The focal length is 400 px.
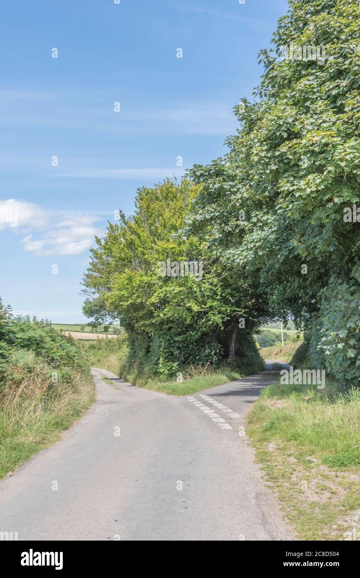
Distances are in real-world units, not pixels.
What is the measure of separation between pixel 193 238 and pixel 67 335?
935 cm

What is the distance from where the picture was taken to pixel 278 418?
995cm

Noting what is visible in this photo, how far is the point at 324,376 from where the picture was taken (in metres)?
13.4

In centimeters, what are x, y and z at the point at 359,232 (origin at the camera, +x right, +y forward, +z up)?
(499, 1109, 158)

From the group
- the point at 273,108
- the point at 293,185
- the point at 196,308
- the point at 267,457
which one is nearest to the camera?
the point at 267,457

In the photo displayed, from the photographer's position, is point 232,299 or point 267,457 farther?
point 232,299

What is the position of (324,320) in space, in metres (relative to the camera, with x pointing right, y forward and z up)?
(4.03, 11.11, -0.87)

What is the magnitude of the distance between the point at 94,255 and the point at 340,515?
38859 mm

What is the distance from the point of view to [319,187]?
8.70 m

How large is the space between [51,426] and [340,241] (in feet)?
31.4

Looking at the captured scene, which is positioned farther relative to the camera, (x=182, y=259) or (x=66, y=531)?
(x=182, y=259)

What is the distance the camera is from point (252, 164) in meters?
11.8

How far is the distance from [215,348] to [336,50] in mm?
19882

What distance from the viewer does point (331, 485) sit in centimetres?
615

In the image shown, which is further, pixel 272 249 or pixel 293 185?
pixel 272 249

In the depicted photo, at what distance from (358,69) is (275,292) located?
9945 millimetres

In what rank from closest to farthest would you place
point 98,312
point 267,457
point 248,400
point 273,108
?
1. point 267,457
2. point 273,108
3. point 248,400
4. point 98,312

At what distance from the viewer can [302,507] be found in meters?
5.42

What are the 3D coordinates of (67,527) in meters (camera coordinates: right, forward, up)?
(-1.38, 4.89, -2.92)

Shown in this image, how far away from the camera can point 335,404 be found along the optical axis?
9.60m

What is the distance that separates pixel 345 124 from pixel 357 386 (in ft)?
22.1

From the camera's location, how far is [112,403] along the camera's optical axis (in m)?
17.7

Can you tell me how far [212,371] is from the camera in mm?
26078
